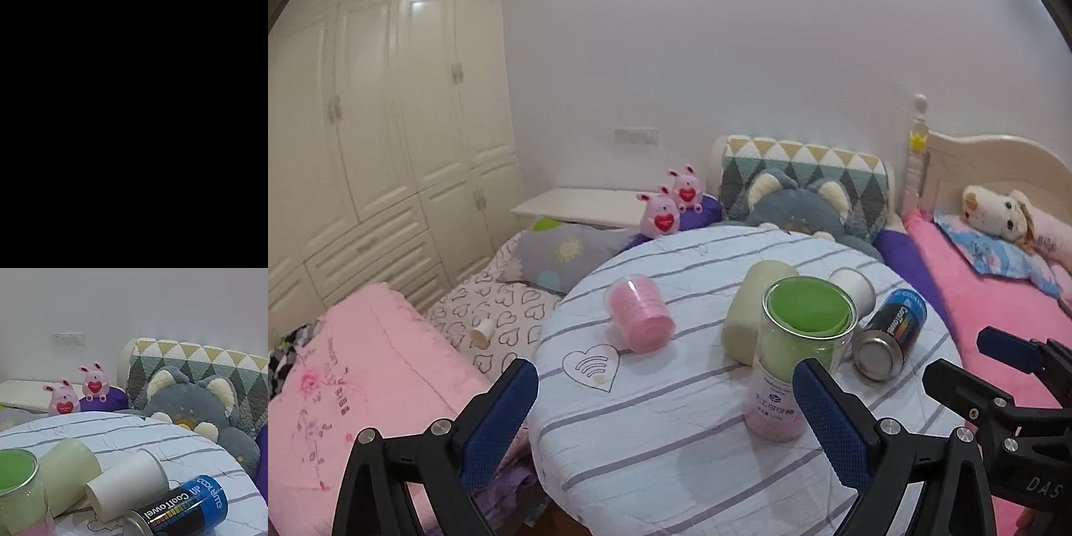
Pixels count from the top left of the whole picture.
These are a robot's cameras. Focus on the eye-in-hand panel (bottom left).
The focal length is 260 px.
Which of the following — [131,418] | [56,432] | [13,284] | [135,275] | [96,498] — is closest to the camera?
[96,498]

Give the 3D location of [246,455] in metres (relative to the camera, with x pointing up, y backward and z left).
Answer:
(-0.148, -0.783, -0.382)

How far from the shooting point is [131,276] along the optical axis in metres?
1.238

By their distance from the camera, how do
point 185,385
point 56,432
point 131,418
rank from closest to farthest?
1. point 56,432
2. point 131,418
3. point 185,385

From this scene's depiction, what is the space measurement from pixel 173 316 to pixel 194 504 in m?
1.131

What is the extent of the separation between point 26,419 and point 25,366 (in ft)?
2.296

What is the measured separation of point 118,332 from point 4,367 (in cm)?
103.4

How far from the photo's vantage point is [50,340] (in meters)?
1.582

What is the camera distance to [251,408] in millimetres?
987

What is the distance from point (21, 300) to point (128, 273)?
78.1cm

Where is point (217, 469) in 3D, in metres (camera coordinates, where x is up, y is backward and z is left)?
(-0.102, -0.402, -0.144)

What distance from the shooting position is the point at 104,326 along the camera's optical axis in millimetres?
1408

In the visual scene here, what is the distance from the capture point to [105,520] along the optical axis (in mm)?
274

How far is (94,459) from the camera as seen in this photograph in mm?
320

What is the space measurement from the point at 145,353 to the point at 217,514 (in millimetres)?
1005

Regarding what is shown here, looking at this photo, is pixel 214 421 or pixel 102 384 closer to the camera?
pixel 214 421

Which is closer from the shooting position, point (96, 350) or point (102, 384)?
point (102, 384)

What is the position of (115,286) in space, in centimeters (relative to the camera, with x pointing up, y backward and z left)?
(63.3, -129.2, 5.7)

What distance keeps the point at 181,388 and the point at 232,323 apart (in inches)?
17.89

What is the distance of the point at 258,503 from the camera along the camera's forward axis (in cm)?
33.3

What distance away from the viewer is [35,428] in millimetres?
519

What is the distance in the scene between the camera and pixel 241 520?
0.297m

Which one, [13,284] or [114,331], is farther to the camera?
[13,284]
